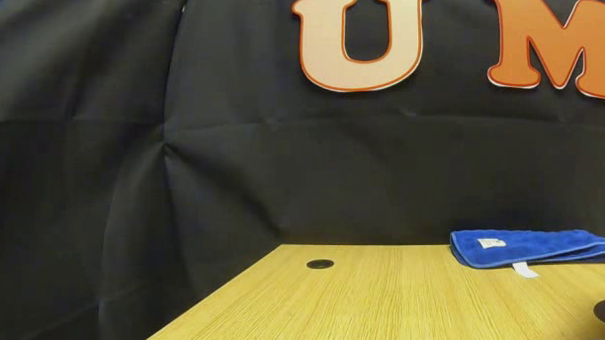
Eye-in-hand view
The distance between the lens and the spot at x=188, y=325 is 186 mm.
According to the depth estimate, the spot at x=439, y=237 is 324 mm from the camera.
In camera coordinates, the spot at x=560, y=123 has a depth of 253 mm.
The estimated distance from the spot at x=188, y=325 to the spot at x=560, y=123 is 405 mm.
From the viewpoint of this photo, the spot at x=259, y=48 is 341 mm away.
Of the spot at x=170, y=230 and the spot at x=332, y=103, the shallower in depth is the spot at x=332, y=103.
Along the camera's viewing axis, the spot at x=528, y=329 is 133 mm out.
